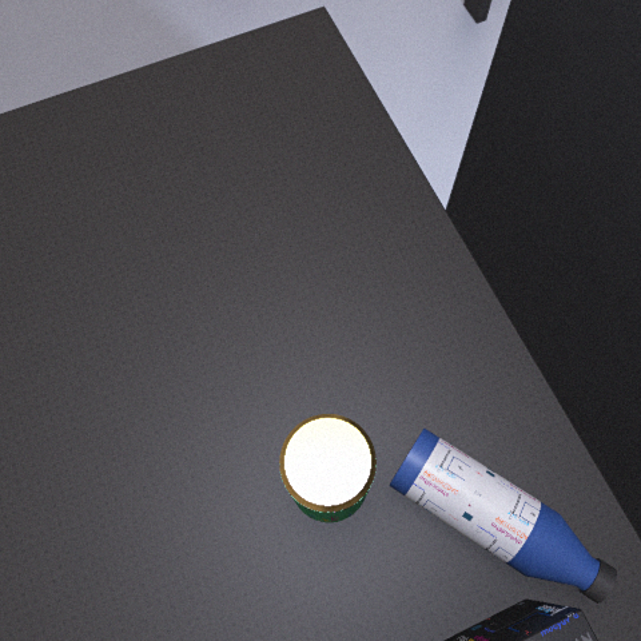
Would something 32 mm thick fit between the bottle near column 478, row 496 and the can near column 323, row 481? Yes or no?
no
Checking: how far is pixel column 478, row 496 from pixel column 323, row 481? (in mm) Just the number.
135
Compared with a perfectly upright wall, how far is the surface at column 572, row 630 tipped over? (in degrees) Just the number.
90
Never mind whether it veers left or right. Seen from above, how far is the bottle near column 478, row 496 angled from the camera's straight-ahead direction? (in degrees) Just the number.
53
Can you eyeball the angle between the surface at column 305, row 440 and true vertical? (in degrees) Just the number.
90
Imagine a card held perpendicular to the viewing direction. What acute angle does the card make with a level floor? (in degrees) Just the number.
22
